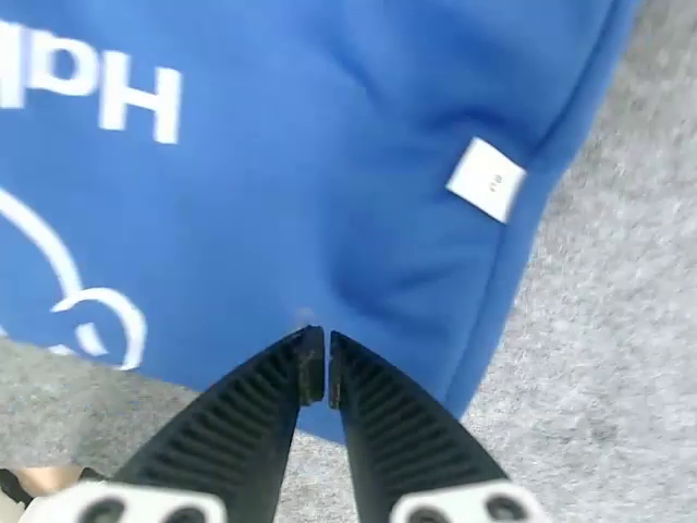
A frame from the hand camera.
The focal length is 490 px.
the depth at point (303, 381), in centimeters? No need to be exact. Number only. 12
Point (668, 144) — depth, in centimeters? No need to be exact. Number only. 20
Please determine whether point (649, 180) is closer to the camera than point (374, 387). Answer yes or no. no
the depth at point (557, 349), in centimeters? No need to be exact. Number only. 24
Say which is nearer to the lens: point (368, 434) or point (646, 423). point (368, 434)
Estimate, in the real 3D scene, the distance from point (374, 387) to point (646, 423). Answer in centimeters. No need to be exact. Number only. 21
